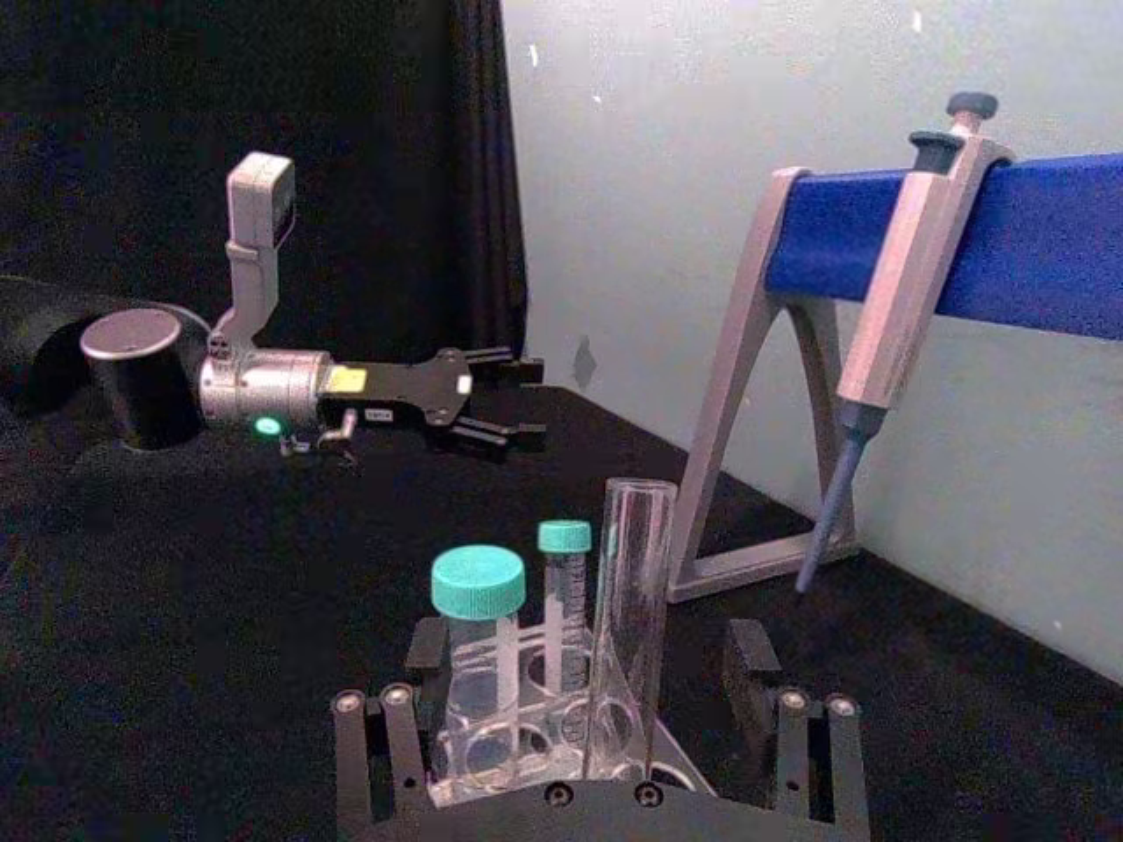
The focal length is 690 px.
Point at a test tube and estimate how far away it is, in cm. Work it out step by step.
Position in the image: (564, 539)
Endpoints: (565, 521), (565, 693)
Span in pixels = 693 - 521 = 172 px
Real span ≈ 7.1 cm
Distance = focal length · real span / span in pixels = 690 · 7.1 / 172 = 28.5 cm
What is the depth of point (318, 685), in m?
0.38
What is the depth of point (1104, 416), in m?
0.37
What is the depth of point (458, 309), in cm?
110.0
